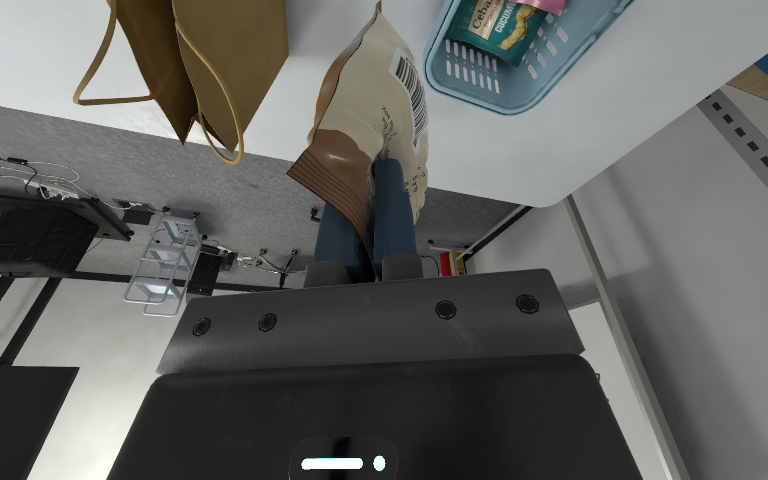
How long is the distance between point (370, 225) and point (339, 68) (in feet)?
0.184

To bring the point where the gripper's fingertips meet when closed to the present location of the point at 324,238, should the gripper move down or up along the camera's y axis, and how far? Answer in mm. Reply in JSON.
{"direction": "down", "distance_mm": 21}

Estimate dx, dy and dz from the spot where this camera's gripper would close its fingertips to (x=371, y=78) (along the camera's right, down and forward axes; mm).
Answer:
(0, -34, -35)

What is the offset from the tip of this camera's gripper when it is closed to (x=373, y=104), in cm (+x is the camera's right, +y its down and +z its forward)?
(0.0, -2.3, -3.8)

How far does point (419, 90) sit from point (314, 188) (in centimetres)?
7.7

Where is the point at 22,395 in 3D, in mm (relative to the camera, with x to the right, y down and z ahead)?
(-2255, 970, 1703)

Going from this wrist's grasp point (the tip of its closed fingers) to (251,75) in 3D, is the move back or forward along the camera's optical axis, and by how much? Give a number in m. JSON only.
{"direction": "forward", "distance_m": 0.224}

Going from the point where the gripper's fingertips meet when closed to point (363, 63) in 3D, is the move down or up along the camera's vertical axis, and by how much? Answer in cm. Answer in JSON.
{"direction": "up", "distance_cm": 4.1}

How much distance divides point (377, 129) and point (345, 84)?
1.7 cm

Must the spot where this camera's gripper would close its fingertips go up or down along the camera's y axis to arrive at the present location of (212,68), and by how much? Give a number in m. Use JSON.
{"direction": "up", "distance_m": 0.106}

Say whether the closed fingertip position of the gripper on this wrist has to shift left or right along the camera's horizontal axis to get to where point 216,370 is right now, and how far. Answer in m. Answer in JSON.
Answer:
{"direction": "left", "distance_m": 0.034}

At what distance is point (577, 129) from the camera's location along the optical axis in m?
0.588

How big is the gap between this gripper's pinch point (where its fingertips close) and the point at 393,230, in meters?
0.047

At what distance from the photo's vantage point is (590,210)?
5.065 feet

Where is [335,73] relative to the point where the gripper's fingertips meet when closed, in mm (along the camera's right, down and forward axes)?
(-13, -36, -34)

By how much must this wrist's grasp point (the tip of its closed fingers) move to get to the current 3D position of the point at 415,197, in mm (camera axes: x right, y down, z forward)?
(21, -1, 20)

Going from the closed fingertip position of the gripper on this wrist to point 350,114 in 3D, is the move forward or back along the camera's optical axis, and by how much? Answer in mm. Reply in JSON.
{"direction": "back", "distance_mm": 51}

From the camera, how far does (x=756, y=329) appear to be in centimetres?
91.8

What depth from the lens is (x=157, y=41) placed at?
270 millimetres

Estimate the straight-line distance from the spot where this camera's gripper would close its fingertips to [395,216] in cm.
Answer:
4.1
